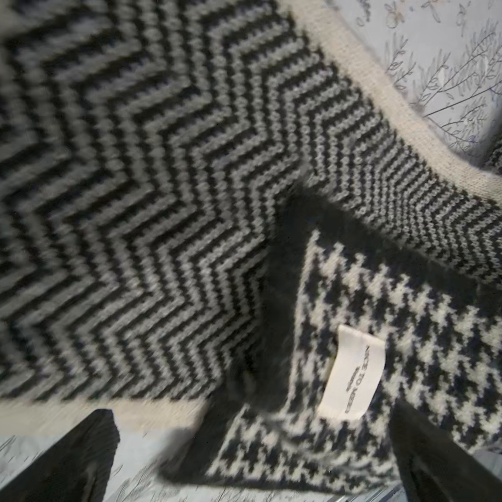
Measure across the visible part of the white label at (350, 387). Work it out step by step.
Real span ≈ 5.1 cm
Opposite edges: (342, 420), (364, 332)
Apparent span = √((364 − 342)² + (420 − 332)²) = 91 px
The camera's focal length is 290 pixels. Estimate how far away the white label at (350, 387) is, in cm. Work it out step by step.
Distance from the camera = focal length × real span / apparent span = 290 × 5.1 / 91 = 16.3 cm
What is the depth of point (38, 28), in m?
0.087
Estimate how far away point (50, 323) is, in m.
0.113
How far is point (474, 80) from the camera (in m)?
0.183
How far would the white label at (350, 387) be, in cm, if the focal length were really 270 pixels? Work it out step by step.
Distance from the camera = focal length × real span / apparent span = 270 × 5.1 / 91 = 15.1 cm
